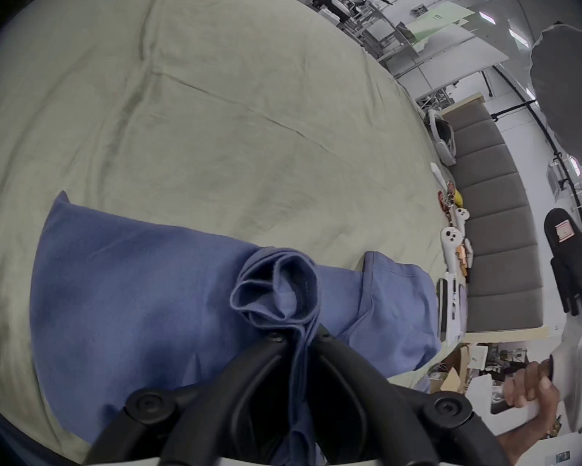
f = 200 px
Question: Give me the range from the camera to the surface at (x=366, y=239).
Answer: I'd say 0.245 metres.

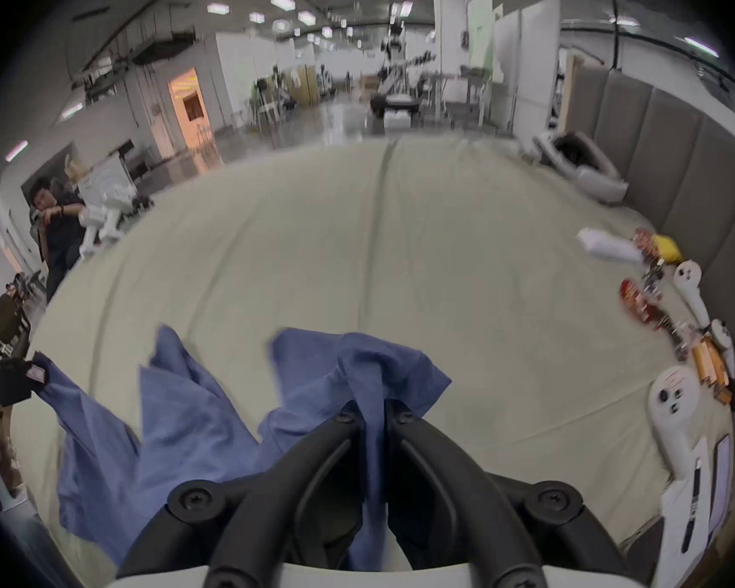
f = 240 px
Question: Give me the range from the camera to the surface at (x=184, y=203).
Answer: I'd say 0.538 metres.

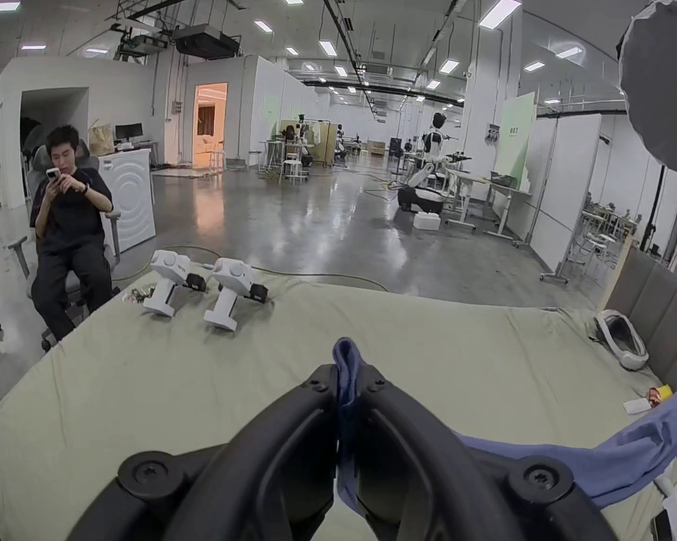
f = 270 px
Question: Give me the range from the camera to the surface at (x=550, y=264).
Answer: I'd say 2.365 metres.

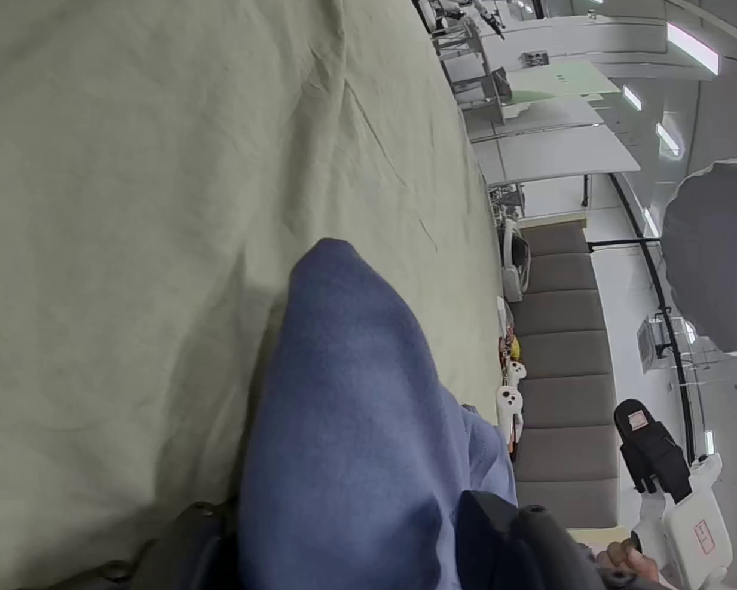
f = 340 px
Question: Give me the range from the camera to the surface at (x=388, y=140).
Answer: I'd say 0.245 metres.

